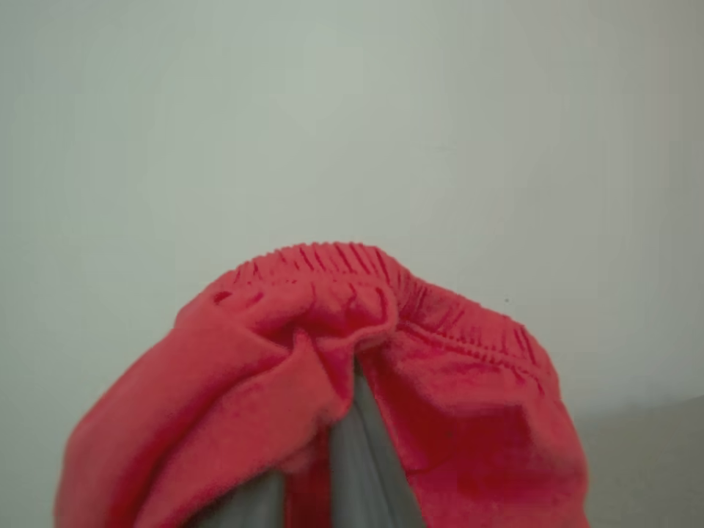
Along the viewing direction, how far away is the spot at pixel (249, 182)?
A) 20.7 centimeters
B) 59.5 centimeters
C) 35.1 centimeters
B
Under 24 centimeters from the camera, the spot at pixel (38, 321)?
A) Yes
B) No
B
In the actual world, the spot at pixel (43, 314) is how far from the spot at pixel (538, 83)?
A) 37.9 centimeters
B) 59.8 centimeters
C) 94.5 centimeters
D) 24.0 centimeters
C
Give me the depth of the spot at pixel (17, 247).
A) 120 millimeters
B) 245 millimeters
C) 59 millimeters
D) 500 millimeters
D
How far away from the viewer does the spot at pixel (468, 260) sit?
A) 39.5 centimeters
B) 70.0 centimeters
B
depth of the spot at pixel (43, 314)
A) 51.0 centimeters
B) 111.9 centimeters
A
